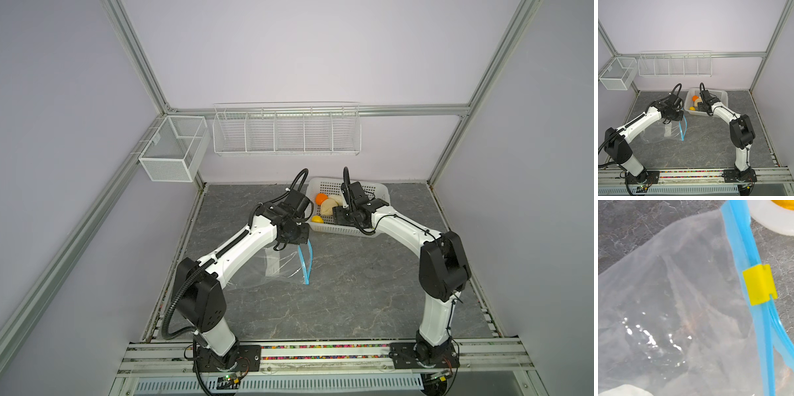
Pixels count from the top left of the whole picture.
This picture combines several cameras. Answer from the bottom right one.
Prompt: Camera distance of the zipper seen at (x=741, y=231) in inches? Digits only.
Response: 3.8

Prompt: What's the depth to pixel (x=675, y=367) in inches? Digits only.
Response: 9.7

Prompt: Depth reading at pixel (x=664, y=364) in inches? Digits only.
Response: 9.7

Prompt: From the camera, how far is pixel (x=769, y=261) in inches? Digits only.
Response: 9.3

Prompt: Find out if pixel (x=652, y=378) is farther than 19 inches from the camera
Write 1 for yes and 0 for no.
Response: 0

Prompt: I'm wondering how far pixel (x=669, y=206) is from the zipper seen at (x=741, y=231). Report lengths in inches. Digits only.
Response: 6.9

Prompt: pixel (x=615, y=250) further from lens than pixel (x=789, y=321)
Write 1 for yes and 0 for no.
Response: 1

